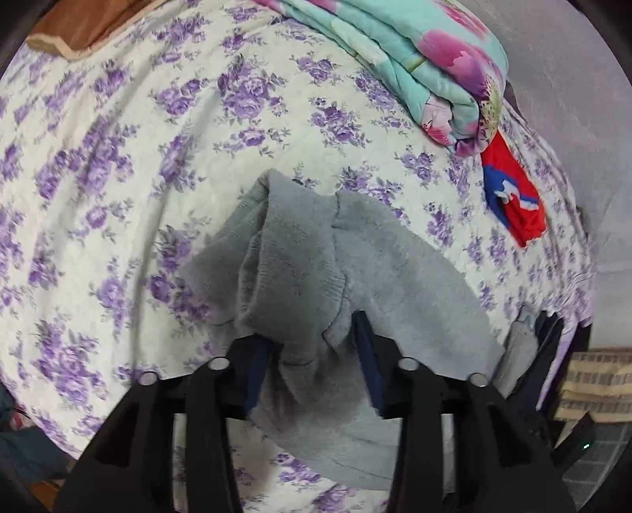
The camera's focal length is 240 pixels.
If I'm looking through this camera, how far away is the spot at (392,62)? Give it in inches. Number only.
8.1
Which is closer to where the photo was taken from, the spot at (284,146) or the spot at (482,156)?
spot at (284,146)
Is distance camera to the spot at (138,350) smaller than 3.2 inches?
no
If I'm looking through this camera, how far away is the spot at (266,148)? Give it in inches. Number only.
7.1
